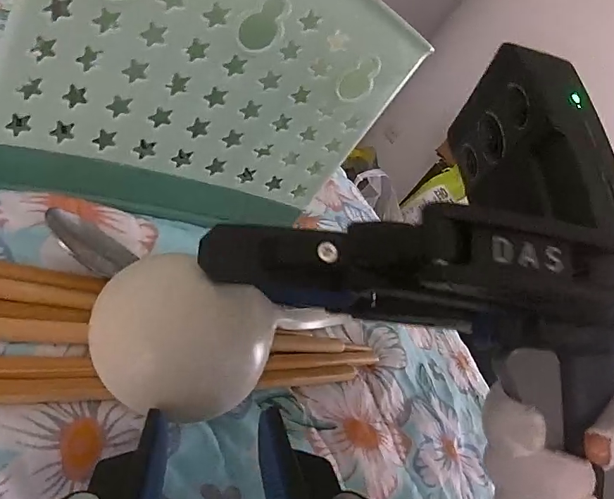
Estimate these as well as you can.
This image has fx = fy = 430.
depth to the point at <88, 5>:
11.8 cm
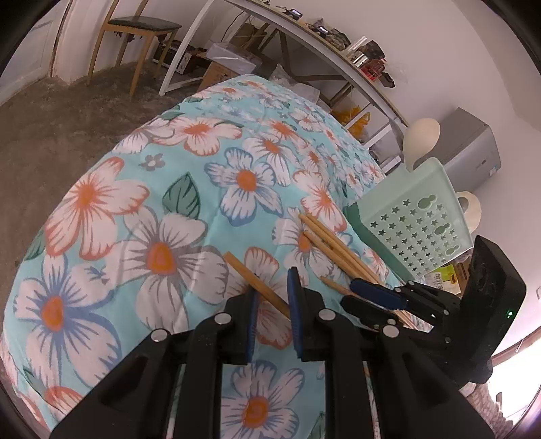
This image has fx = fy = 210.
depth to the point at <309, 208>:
19.6 cm
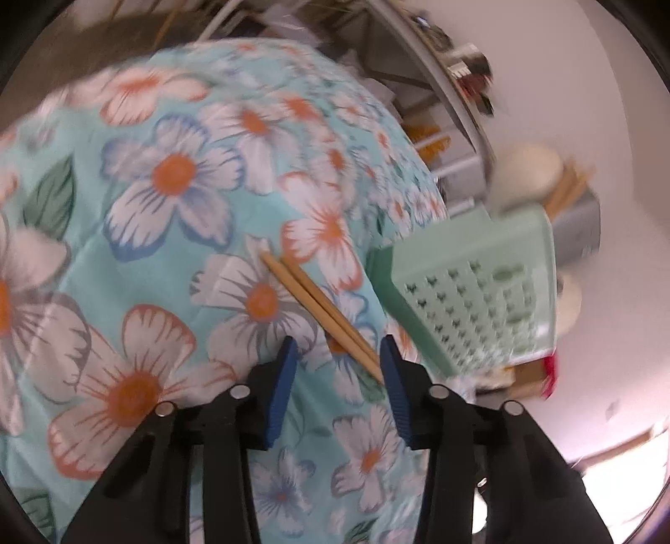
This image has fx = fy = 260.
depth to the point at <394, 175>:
29.3 cm
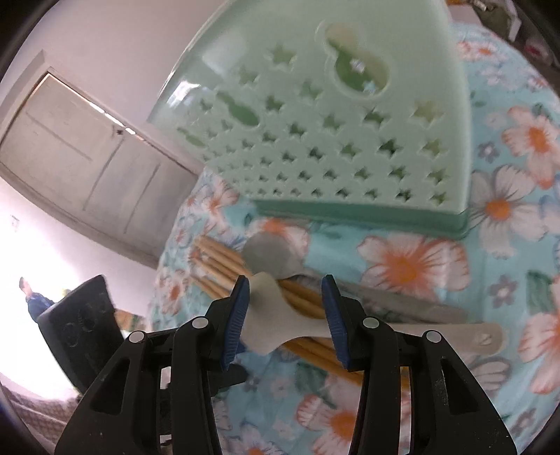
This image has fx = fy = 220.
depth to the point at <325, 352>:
11.0 cm
